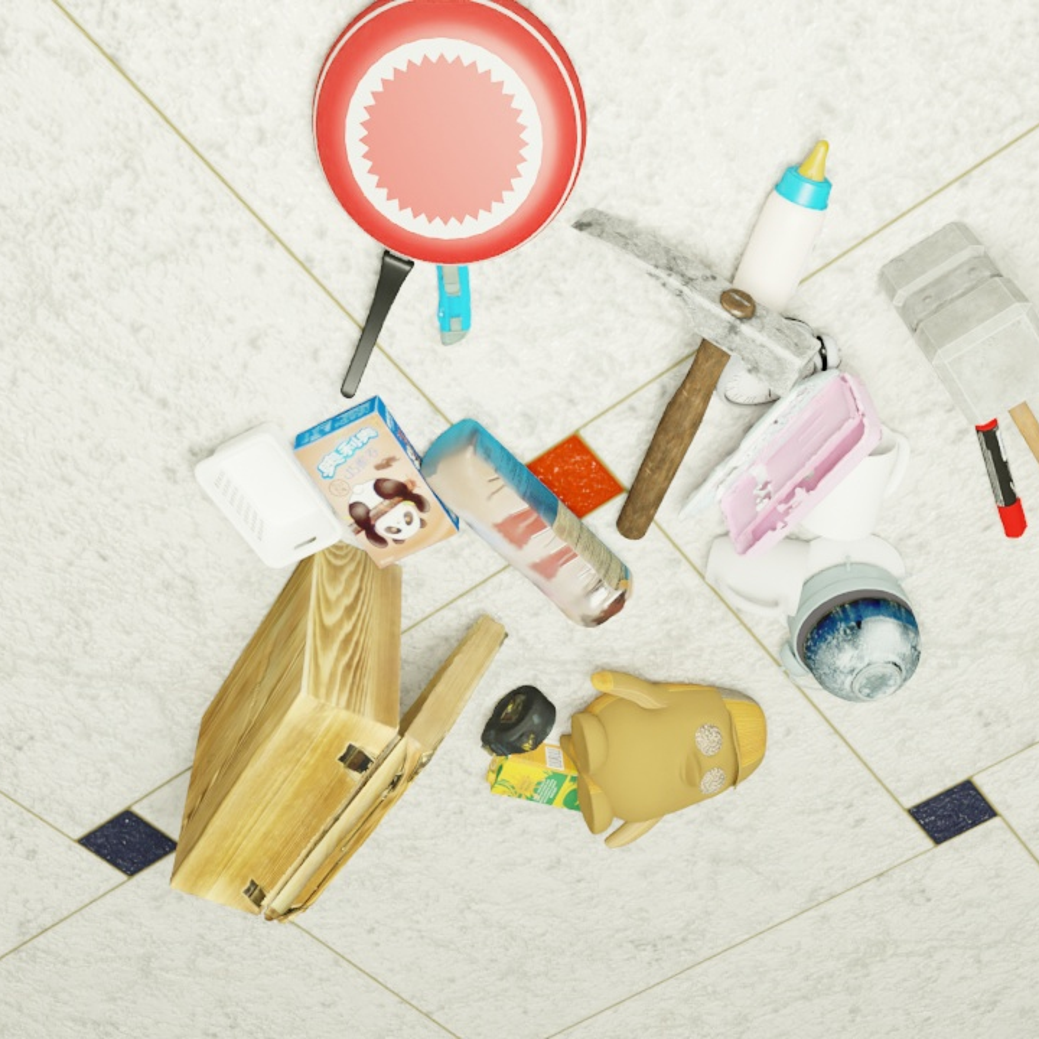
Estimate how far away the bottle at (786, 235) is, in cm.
107.1
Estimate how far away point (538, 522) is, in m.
1.174
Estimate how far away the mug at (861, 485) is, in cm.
121.5
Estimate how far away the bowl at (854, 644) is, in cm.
127.4
